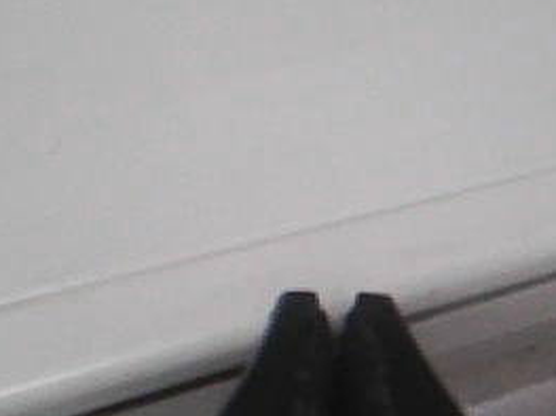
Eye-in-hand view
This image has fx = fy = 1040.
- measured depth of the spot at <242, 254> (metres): 0.129
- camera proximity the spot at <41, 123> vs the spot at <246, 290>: spot at <246, 290>
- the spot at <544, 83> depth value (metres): 0.159
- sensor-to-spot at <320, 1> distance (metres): 0.171
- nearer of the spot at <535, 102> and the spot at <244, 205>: spot at <244, 205>
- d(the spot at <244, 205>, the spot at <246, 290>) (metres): 0.014
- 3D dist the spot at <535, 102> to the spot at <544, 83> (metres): 0.006
